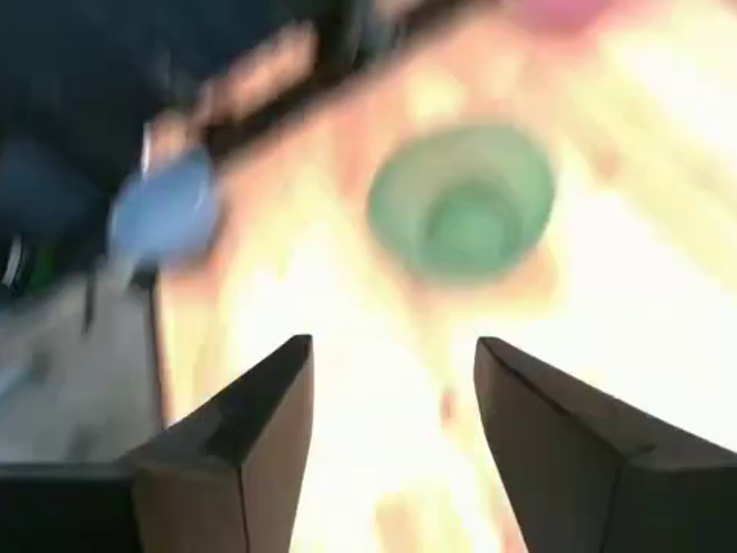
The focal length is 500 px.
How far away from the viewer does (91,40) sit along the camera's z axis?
0.779m

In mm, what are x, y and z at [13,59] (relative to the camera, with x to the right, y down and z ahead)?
(-543, -332, 734)

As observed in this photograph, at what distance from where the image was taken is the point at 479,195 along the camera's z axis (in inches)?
19.62

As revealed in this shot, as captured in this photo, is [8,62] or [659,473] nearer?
[659,473]

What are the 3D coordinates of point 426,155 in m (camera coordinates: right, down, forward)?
(0.061, -0.129, 0.536)

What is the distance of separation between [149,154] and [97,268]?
8.11 inches

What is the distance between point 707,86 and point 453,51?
283 millimetres

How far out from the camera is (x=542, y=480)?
0.078 m

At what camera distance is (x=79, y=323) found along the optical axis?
27.49 inches

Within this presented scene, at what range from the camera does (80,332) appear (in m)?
0.687

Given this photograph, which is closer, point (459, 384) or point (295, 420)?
point (295, 420)

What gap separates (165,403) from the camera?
562mm

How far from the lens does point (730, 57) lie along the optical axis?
469mm

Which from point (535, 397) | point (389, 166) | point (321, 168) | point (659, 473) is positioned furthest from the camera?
point (321, 168)

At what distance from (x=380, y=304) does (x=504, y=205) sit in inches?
6.11

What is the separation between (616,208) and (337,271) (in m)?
0.278

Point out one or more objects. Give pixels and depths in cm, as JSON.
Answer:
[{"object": "muted green bowl", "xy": [462, 200], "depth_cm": 50.3}]

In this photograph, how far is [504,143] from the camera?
0.519m
